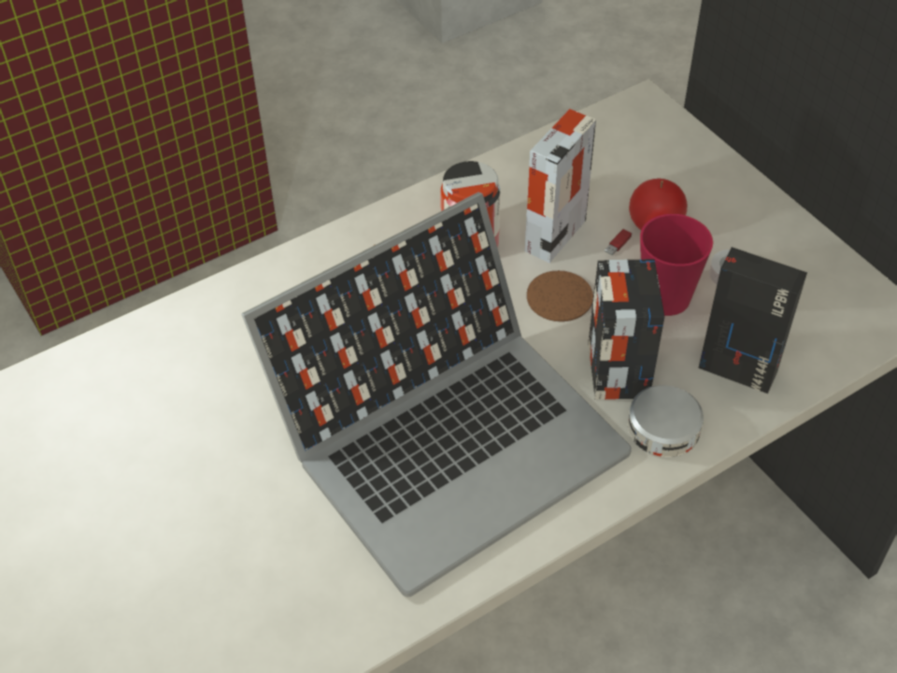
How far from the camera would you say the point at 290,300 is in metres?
1.400

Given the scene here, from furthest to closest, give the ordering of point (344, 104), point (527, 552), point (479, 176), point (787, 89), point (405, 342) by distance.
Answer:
point (344, 104), point (787, 89), point (479, 176), point (405, 342), point (527, 552)

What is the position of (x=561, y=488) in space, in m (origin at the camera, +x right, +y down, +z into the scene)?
(0.127, 0.171, 1.440)

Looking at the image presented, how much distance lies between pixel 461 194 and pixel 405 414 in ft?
0.953

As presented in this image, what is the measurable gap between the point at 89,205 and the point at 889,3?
1470mm

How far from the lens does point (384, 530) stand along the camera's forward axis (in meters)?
1.407

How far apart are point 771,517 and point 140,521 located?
1237mm

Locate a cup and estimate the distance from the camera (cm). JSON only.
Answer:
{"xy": [678, 249], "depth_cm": 161.8}

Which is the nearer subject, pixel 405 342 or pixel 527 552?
pixel 527 552

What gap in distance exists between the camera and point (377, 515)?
1418 millimetres

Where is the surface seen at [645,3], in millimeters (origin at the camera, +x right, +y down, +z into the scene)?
(498, -843, 3238)

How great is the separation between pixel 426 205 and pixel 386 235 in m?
0.078

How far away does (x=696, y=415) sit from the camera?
147.5 cm

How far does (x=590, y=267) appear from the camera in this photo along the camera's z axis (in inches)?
65.94

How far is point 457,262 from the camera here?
1.503 metres

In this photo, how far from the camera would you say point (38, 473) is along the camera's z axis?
1.474 m

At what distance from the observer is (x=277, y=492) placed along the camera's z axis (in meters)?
1.454

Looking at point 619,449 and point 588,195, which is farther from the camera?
point 588,195
